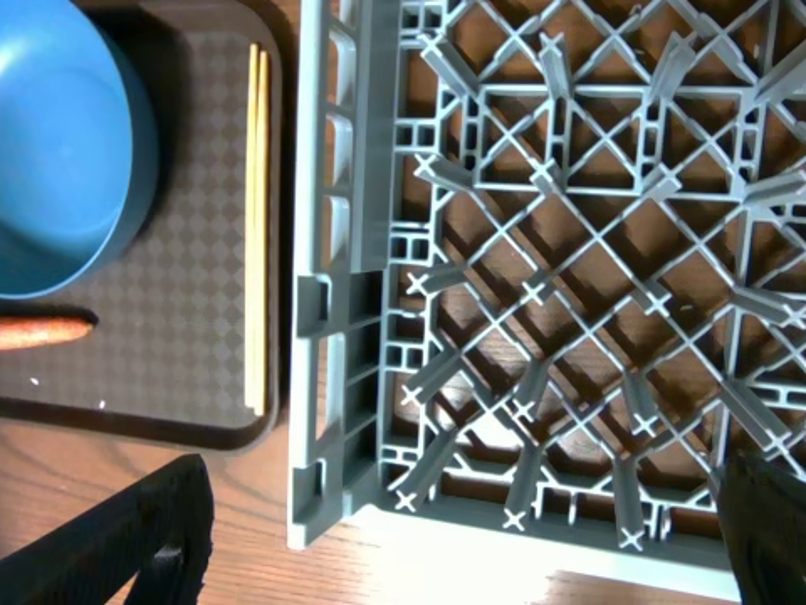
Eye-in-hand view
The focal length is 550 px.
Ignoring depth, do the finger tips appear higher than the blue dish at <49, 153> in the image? No.
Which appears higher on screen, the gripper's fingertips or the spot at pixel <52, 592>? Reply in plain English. The gripper's fingertips are higher in the photo.
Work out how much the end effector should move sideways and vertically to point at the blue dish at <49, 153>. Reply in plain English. 30.8 centimeters to the left and 0.6 centimeters up, then it's aligned.
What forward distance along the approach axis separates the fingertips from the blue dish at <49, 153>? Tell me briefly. 32.5 centimeters or so.
